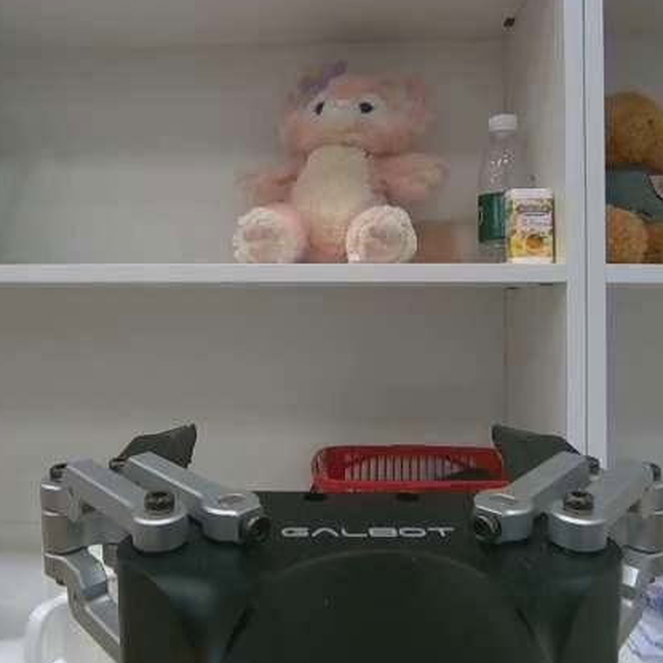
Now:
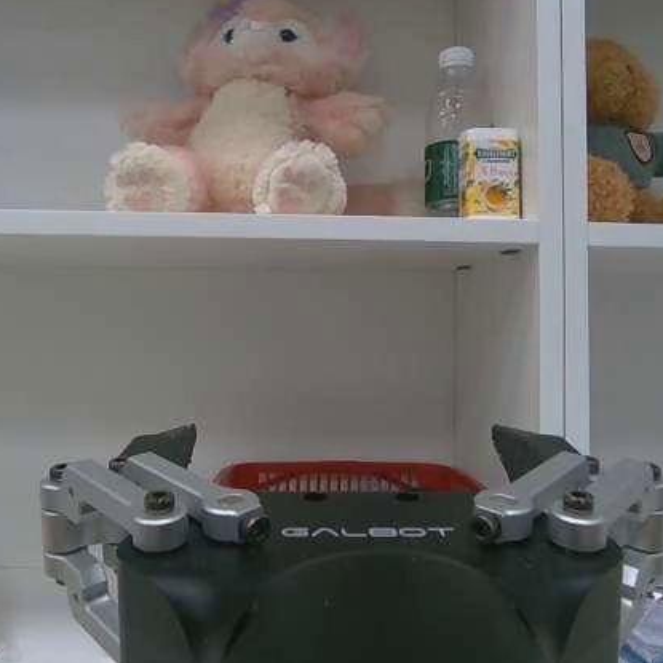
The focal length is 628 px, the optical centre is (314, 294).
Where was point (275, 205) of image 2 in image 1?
[363, 254]
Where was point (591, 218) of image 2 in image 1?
[610, 259]
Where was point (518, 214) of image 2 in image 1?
[551, 256]
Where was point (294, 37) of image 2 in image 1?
[371, 108]
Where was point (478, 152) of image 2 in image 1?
[520, 208]
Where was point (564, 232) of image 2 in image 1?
[587, 272]
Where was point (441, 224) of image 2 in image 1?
[489, 268]
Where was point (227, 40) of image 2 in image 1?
[317, 113]
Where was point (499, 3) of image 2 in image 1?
[538, 80]
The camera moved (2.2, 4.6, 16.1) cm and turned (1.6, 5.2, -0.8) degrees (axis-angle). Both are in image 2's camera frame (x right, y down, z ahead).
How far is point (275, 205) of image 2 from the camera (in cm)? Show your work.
Match in image 1: (363, 254)
Lens distortion: small
With the camera's turn undone = (363, 254) rotated by (-1.6, -5.2, 0.8) degrees = (306, 272)
Parallax in y = 272 - 205 = 67 px
Pixels from centre = 272 - 294 = -22 px
Depth = (focal length * move down - pixels from centre * move ahead) / parallax = (628 * 4.6 - (-22) * 16.1) / 67 = (2888.8 - (-354.2)) / 67 = 3243 / 67 = 48.4 cm
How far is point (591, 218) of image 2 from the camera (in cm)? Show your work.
Match in image 1: (610, 259)
Lens distortion: small
With the camera's turn undone = (610, 259) rotated by (-1.6, -5.2, 0.8) degrees = (543, 281)
Parallax in y = 281 - 218 = 63 px
Pixels from centre = 281 - 294 = -13 px
Depth = (focal length * move down - pixels from centre * move ahead) / parallax = (628 * 4.6 - (-13) * 16.1) / 63 = (2888.8 - (-209.3)) / 63 = 3098.1 / 63 = 49.2 cm
